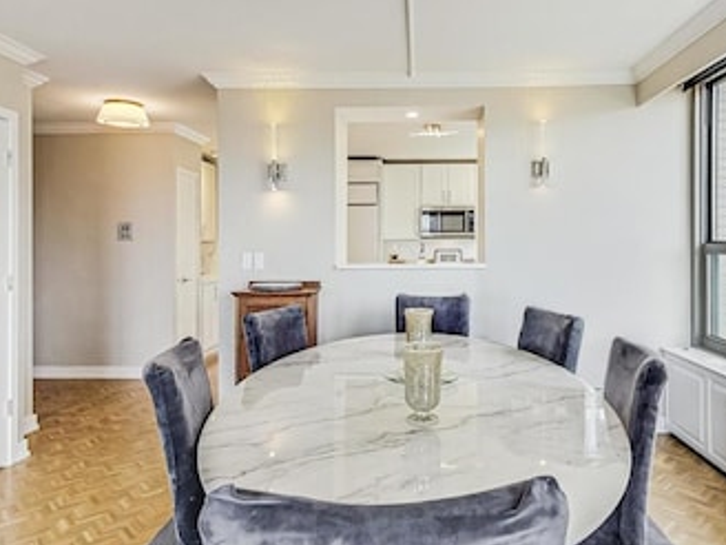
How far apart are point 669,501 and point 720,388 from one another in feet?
2.45

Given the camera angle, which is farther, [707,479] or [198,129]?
[198,129]

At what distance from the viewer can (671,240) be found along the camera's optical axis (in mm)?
4023

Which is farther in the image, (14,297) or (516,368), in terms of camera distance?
(14,297)

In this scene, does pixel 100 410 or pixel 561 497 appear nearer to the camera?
pixel 561 497

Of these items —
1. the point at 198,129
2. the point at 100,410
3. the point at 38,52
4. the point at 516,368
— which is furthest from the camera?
the point at 198,129

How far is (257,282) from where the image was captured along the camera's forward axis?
14.4 feet

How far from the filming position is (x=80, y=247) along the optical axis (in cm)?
630

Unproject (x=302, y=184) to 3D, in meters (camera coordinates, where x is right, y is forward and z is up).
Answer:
(-0.42, 4.41, 0.65)

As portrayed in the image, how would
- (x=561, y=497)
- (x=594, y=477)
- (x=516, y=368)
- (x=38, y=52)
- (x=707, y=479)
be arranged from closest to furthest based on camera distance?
(x=561, y=497)
(x=594, y=477)
(x=516, y=368)
(x=707, y=479)
(x=38, y=52)

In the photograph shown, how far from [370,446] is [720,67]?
335 centimetres

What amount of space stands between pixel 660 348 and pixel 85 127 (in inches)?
224

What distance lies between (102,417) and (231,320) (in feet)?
4.66

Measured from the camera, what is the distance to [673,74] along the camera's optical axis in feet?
11.5

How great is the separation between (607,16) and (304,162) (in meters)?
2.28

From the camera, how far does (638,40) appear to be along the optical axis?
11.4ft

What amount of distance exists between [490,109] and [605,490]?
345 cm

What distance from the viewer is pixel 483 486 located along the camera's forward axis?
1279 mm

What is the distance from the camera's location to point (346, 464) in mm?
1428

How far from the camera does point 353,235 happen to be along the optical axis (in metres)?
7.93

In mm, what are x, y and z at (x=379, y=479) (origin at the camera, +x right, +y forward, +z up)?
(46, 1327, -460)

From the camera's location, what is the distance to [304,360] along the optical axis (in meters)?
2.76

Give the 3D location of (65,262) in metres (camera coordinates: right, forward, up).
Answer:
(-2.98, 6.34, 0.11)
